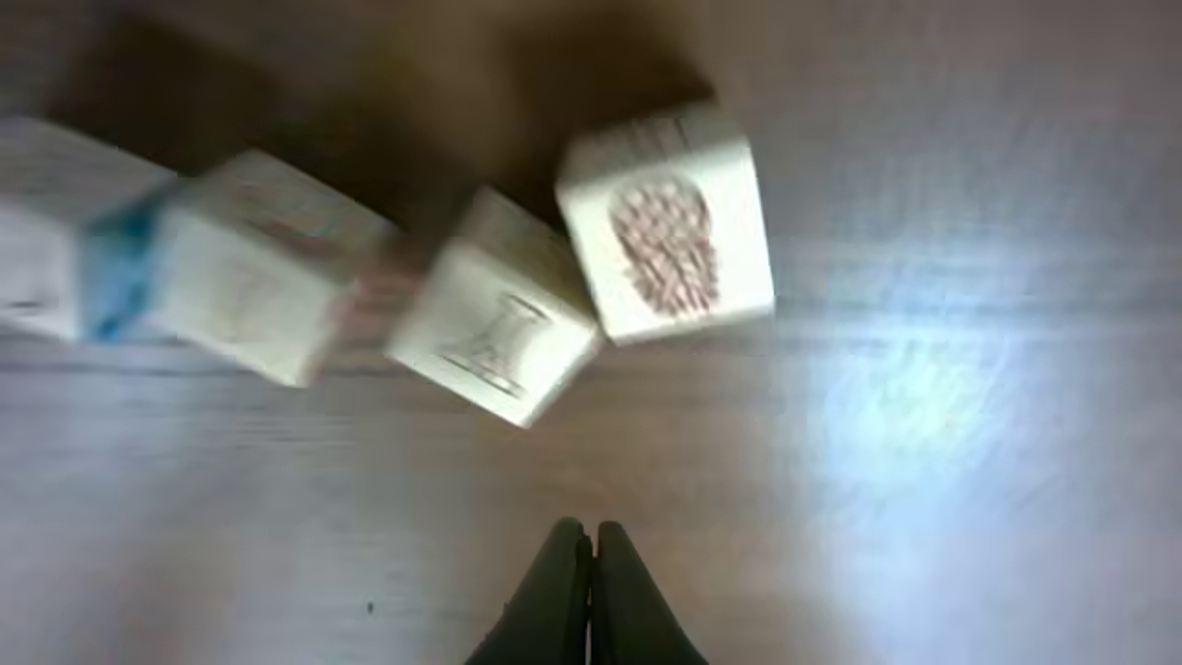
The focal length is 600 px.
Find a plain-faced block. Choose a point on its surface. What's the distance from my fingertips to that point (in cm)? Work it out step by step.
Where the fingertips would meet: at (584, 550), depth ≈ 9.5 cm
Plain-faced block: at (272, 242), depth ≈ 10.8 cm
Ahead = object depth - fingertip depth = 10.8 - 9.5 = 1.3 cm
Right of the fingertips ≈ -5.7 cm
Down from the fingertips ≈ -5.1 cm
Distance = √(ahead² + right² + down²) = √(1.3² + (-5.7)² + (-5.1)²) = 7.8 cm
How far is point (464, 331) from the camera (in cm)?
11.7
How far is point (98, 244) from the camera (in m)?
0.109
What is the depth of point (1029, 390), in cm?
15.0
